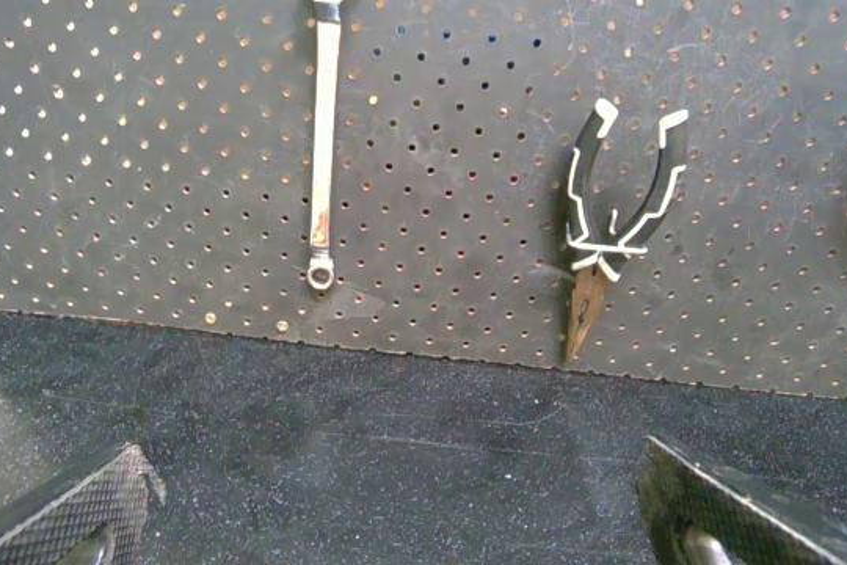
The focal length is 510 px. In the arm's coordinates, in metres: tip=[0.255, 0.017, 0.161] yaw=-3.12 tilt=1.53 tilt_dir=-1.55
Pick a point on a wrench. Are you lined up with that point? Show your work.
Wrench: pixel (323, 142)
Where the gripper would land, going straight down: below the picture
Gap right in the picture: about -0.051 m
Gap up in the picture: about 0.243 m
Picture right, in the arm's axes = (cos(yaw), sin(yaw)) = (cos(-3.12), sin(-3.12)) = (-1.000, -0.022)
Picture up, in the arm's axes = (-sin(yaw), cos(yaw)) = (0.022, -1.000)
Move = gap right * picture right + gap up * picture up = -0.051 * (-1.000, -0.022) + 0.243 * (0.022, -1.000) = (0.056, -0.242) m
Goal = tip + move = (0.255, 0.017) + (0.056, -0.242) = (0.311, -0.225) m
Distance to move = sqrt(0.056^2 + (-0.242)^2) = 0.248 m
Lined up (within 0.02 m)? 0.248 >= 0.02, so no
